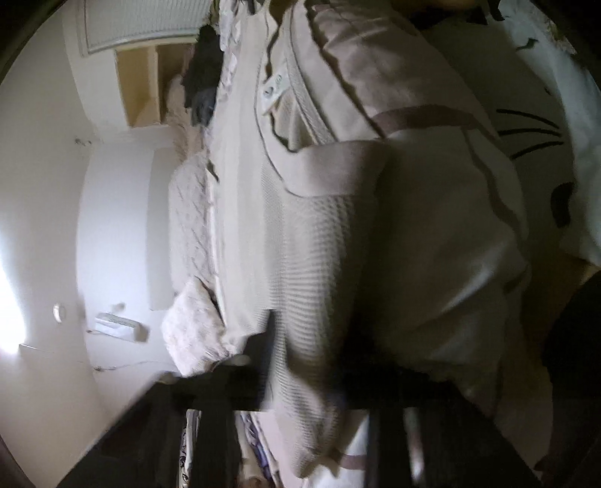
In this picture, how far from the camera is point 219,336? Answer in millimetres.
759 millimetres
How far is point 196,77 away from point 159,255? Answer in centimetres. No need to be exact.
106 centimetres
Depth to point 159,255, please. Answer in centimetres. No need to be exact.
128 centimetres
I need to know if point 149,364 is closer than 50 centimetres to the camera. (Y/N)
N
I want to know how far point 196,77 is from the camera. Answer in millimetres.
649 millimetres
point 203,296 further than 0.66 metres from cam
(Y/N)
Y
